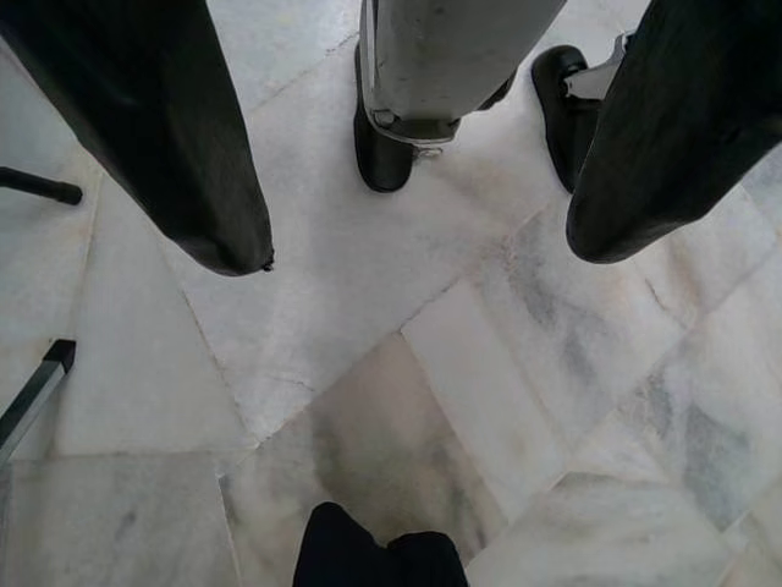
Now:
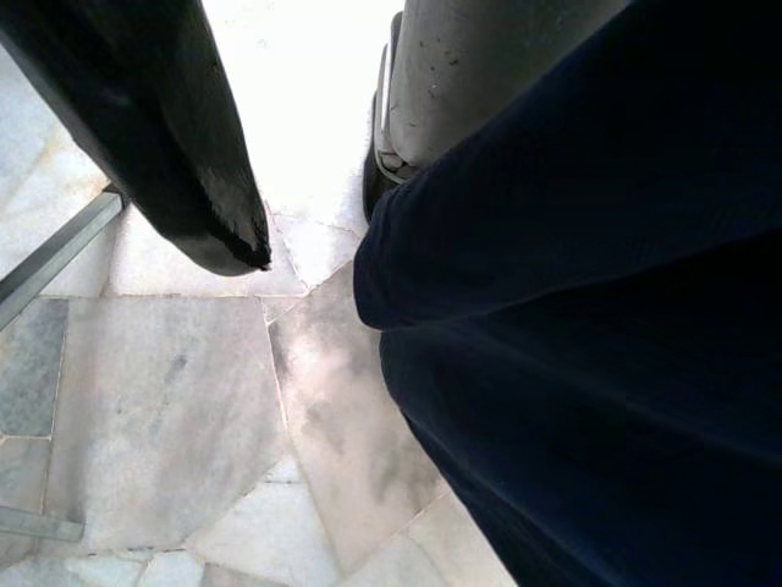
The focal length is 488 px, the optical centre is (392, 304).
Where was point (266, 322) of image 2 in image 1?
[217, 475]
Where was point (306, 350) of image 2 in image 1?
[257, 500]
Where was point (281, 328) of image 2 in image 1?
[232, 480]
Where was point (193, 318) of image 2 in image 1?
[142, 474]
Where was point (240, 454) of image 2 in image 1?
out of view
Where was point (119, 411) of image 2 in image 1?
[67, 570]
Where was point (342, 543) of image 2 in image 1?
out of view
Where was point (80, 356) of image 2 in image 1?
[25, 518]
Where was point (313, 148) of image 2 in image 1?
[261, 302]
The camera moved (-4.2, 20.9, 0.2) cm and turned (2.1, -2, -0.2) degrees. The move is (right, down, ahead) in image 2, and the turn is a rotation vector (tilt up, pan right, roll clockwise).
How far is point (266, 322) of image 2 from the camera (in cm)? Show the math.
In image 1: (217, 475)
Lens distortion: small
Without the rotation = (217, 475) rotated by (-2.1, 2, 0.2) degrees = (233, 493)
Parallax in y = 493 − 322 = 171 px
Pixels from centre = 493 − 304 = 189 px
Depth = (focal length × move down − pixels from centre × move ahead) ÷ parallax = (488 × 20.9 − 189 × 0.2) ÷ 171 = (10199.2 − 37.8) ÷ 171 = 10161.4 ÷ 171 = 59.4 cm
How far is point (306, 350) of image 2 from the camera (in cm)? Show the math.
In image 1: (257, 500)
Lens distortion: small
Without the rotation = (257, 500) rotated by (-2.1, 2, 0.2) degrees = (273, 519)
Parallax in y = 519 − 350 = 169 px
Pixels from centre = 519 − 304 = 215 px
Depth = (focal length × move down − pixels from centre × move ahead) ÷ parallax = (488 × 20.9 − 215 × 0.2) ÷ 169 = (10199.2 − 43) ÷ 169 = 10156.2 ÷ 169 = 60.1 cm
